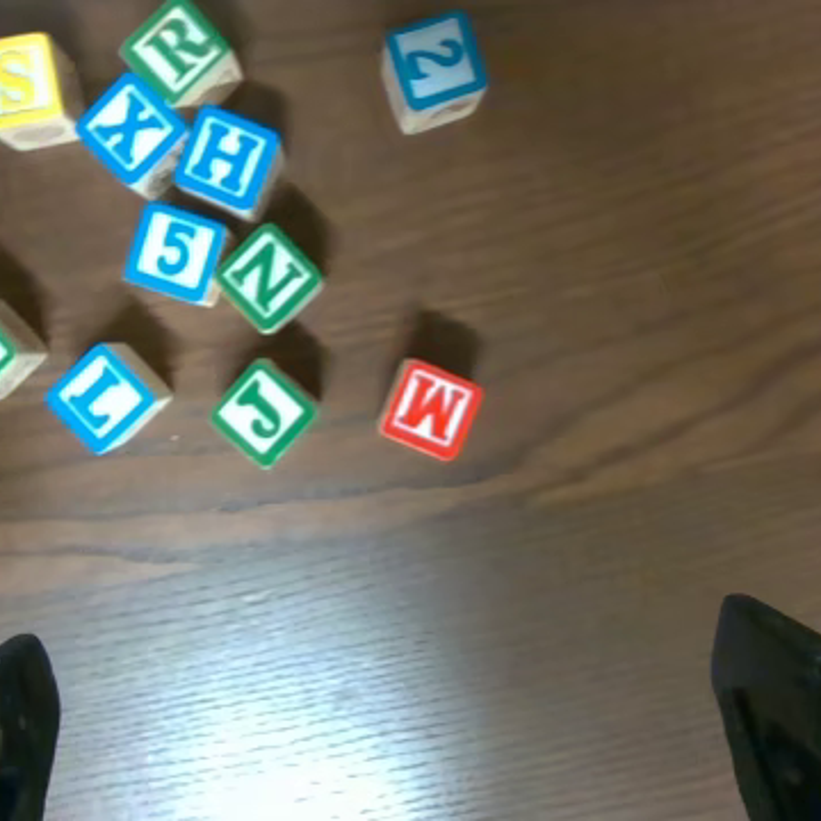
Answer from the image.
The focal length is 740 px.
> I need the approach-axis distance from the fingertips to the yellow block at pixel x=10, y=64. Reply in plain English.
The along-axis distance from the fingertips to the yellow block at pixel x=10, y=64 works out to 21.5 cm.
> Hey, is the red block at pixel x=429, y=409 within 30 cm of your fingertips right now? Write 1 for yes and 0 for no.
1
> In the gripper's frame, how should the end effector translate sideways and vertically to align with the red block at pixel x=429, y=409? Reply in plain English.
The sideways and vertical offset from the gripper's axis to the red block at pixel x=429, y=409 is 2.5 cm right and 4.4 cm down.
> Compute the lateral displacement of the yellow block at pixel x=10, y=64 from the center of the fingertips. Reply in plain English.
Laterally, the yellow block at pixel x=10, y=64 lies away from the gripper tips by 12.6 cm left.
